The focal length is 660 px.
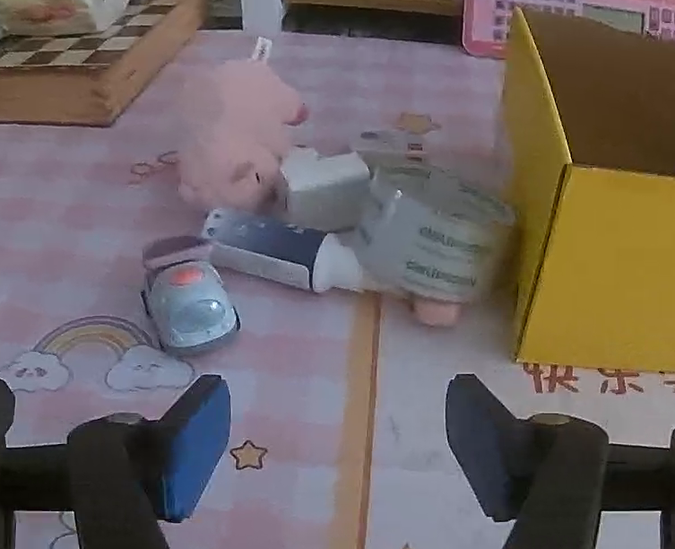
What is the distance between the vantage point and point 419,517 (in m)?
0.271

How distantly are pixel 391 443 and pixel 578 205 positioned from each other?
134 mm

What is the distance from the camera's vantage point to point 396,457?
294mm

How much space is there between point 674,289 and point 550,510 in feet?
0.881

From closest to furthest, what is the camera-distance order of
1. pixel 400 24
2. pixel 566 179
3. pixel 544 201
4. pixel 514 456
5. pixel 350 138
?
1. pixel 514 456
2. pixel 566 179
3. pixel 544 201
4. pixel 350 138
5. pixel 400 24

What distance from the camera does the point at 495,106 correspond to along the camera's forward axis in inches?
21.99

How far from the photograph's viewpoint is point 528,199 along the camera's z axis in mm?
342

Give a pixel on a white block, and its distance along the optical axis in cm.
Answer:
(323, 181), 39.0 cm

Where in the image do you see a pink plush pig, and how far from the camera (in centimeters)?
[237,145], 39.3 centimeters

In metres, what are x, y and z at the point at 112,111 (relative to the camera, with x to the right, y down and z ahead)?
(-0.185, -0.132, 0.519)

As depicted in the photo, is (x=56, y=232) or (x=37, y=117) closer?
(x=56, y=232)

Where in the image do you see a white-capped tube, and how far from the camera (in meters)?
(278, 253), 0.363 meters

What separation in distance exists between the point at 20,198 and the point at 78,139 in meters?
0.085

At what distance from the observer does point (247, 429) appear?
305 mm

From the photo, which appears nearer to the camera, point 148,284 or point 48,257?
point 148,284

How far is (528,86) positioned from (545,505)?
0.333m

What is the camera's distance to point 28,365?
1.073 feet

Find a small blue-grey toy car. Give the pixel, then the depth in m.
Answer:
(190,302), 0.318 m

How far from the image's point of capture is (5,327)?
1.136ft

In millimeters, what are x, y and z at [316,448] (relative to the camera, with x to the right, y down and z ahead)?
(-9, 79, 298)

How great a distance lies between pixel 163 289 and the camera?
0.322 m

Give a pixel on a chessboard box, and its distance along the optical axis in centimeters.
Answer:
[90,65], 50.3 centimeters
